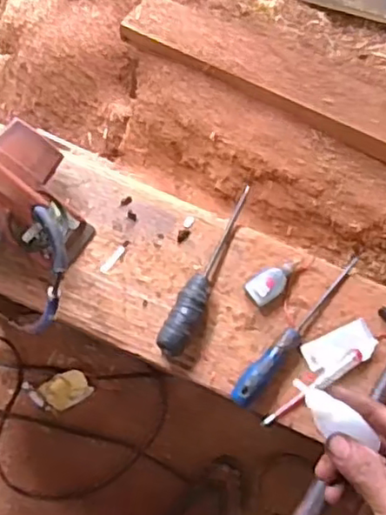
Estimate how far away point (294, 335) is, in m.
0.713
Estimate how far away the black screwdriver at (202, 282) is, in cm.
76.0
